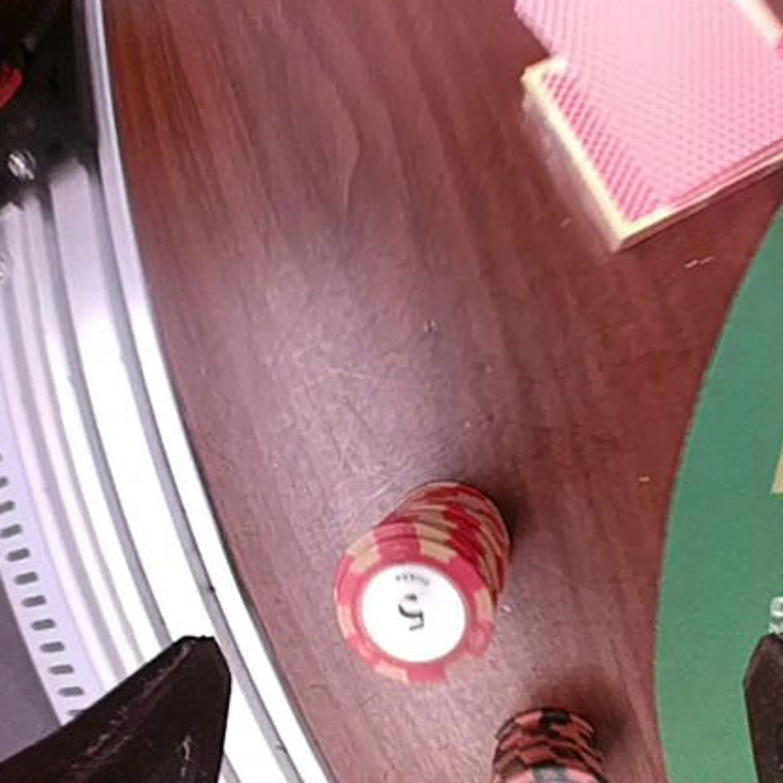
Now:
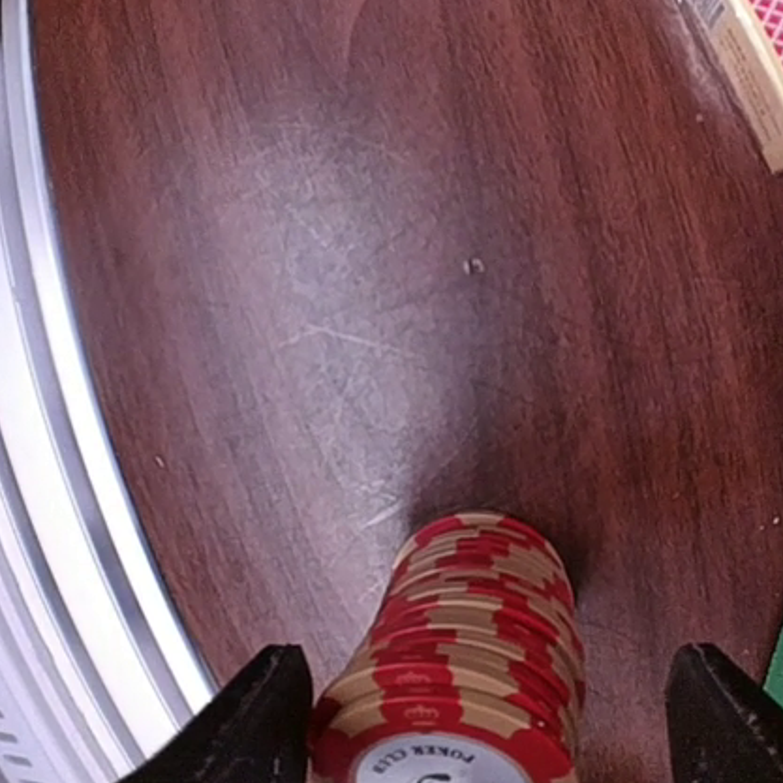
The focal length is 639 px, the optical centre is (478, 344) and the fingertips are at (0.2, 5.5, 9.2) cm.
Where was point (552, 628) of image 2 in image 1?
[478, 523]
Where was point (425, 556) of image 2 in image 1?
[406, 501]
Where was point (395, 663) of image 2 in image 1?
[381, 526]
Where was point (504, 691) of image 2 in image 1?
[444, 538]
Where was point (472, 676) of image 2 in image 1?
[426, 530]
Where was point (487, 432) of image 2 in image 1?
[444, 430]
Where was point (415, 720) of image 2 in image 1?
[395, 554]
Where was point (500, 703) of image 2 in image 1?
[443, 545]
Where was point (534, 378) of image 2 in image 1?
[471, 393]
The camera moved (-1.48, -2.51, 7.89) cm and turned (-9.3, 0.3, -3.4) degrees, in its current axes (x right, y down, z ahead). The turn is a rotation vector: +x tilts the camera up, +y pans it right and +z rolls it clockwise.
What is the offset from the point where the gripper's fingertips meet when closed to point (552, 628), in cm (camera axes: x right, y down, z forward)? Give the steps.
In image 1: (478, 523)
Lens distortion: large, but it mostly cancels out here
Without the rotation = (478, 523) rotated by (9.3, -0.3, 3.4) degrees = (467, 415)
Disparity in y = 415 - 628 = -213 px
Pixels from centre = 415 - 344 = 71 px
Depth = (focal length * move down - pixels from centre * move ahead) / disparity = (639 * (-2.51) - 71 * 7.89) / (-213) = (-1603.89 - 560.19) / (-213) = -2164.08 / (-213) = 10.2 cm
Right of the camera ~ 1.3 cm
Down from the camera ~ 4.8 cm
Offset = (right, down, depth) - fingertips = (1.3, 4.8, 10.2) - (0.2, 5.5, 9.2) = (1.1, -0.7, 1.0) cm
If I closed now, would that point be between the fingertips? maybe
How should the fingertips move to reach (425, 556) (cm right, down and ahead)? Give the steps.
In image 1: (406, 501)
Lens distortion: small
Without the rotation = (406, 501) rotated by (9.3, -0.3, 3.4) degrees = (399, 390)
Disparity in y = 390 - 556 = -166 px
Pixels from centre = 390 - 344 = 46 px
Depth = (focal length * move down - pixels from centre * move ahead) / disparity = (639 * (-2.51) - 46 * 7.89) / (-166) = (-1603.89 - 362.94) / (-166) = -1966.83 / (-166) = 11.8 cm
Right of the camera ~ -1.0 cm
Down from the camera ~ 4.1 cm
Offset = (right, down, depth) - fingertips = (-1.0, 4.1, 11.8) - (0.2, 5.5, 9.2) = (-1.2, -1.4, 2.6) cm
If I closed now, would that point be between the fingertips? no
